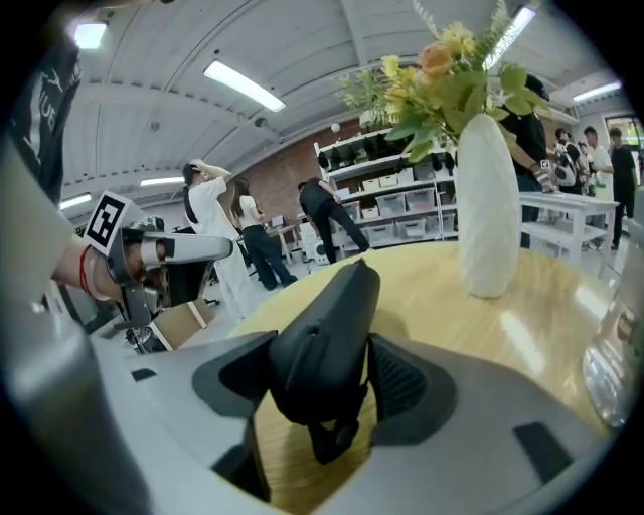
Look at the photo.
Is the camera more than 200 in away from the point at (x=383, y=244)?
Nope.
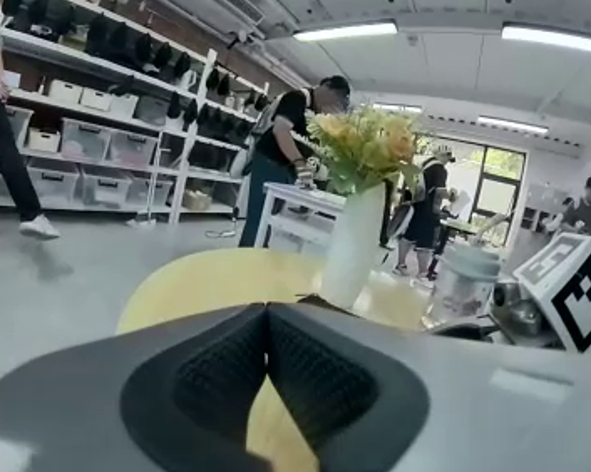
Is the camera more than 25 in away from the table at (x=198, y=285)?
Nope.
